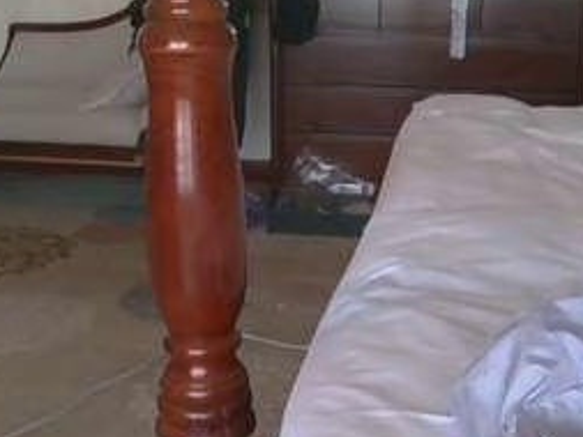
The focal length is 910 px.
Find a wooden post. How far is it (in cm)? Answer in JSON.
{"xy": [194, 187], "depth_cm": 84.3}
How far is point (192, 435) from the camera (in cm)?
91.9
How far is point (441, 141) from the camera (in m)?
1.482
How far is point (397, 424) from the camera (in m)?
0.544
